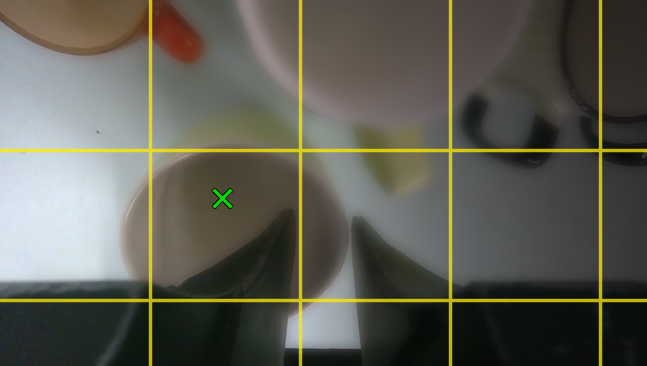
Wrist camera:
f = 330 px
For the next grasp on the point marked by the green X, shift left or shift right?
Left.
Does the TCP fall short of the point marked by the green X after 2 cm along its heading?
Yes.
